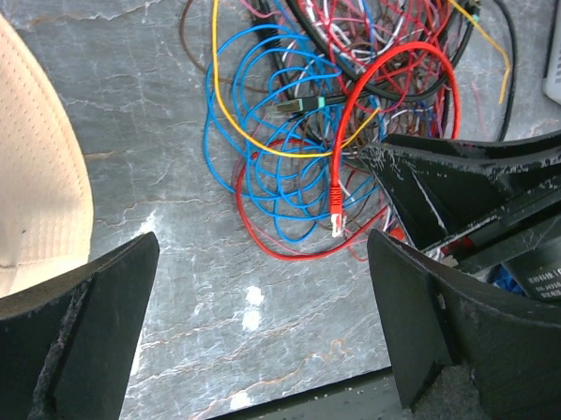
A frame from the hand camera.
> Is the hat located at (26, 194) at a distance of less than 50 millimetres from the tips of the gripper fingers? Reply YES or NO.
NO
